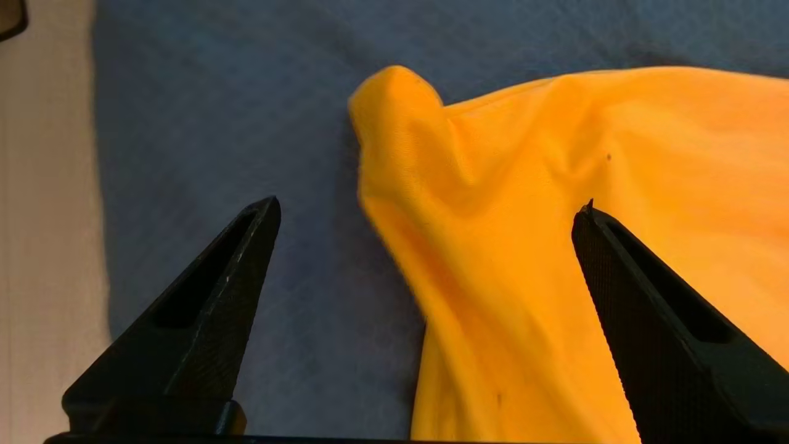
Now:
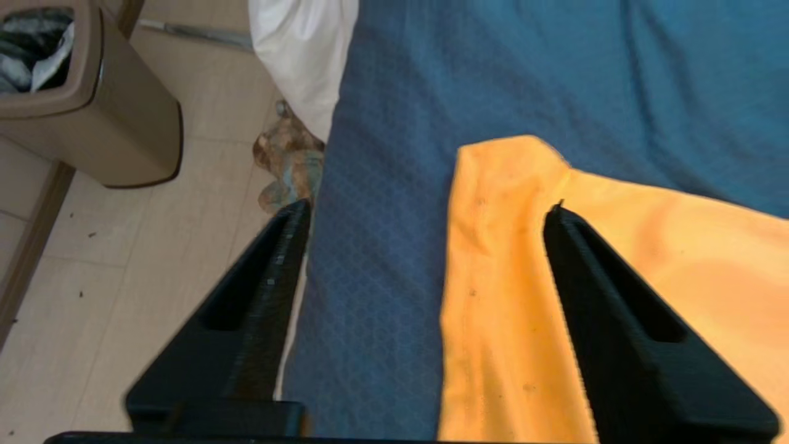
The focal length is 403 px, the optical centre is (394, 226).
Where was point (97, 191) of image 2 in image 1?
out of view
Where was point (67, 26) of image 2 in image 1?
out of view
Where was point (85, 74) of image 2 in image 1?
out of view
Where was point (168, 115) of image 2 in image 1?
out of view
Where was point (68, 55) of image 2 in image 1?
out of view
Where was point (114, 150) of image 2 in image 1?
out of view
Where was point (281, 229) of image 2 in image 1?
on the gripper
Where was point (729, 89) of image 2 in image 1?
out of view
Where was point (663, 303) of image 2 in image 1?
on the gripper
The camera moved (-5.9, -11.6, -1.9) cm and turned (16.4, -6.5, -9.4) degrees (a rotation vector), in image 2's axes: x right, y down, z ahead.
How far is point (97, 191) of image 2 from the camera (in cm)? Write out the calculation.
In image 1: out of view, so can't triangulate
Estimated depth ≈ 91.7 cm
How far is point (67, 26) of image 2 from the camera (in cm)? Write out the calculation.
In image 1: out of view, so can't triangulate
Estimated depth ≈ 68.7 cm
